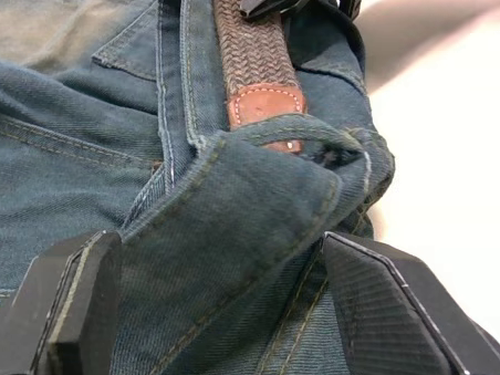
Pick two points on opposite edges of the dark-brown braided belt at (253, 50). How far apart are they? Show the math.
Actual size ≈ 3.2 cm
Edges: (223, 55), (285, 46)
Size in the image = sqrt((285 - 223)^2 + (55 - 46)^2) = 63 px
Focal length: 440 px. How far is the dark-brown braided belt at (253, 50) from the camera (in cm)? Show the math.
Distance = focal length * actual size / size in the image = 440 * 3.2 / 63 = 22.3 cm
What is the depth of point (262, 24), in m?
0.224
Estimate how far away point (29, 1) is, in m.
0.342
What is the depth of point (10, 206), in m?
0.200
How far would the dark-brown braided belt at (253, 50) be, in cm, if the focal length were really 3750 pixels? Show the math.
Distance = focal length * actual size / size in the image = 3750 * 3.2 / 63 = 190.5 cm
